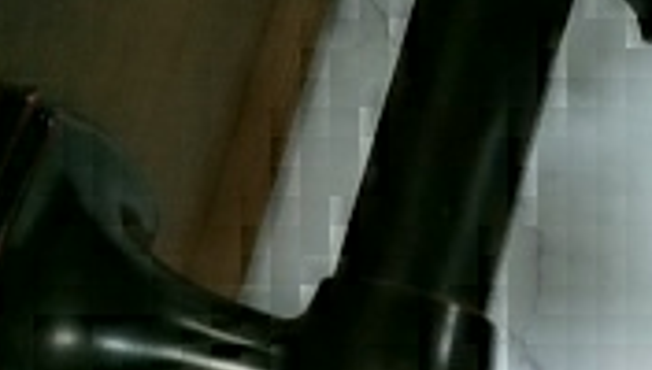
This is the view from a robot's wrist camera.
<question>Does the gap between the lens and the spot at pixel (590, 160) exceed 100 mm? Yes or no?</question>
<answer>Yes.</answer>
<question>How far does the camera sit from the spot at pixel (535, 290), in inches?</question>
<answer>9.1 in.</answer>
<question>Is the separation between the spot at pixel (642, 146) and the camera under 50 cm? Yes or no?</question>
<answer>Yes.</answer>
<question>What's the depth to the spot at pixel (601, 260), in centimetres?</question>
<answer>23.0 cm.</answer>
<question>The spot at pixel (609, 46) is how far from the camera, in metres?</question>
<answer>0.240 m.</answer>
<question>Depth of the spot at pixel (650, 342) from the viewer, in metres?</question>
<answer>0.224 m.</answer>
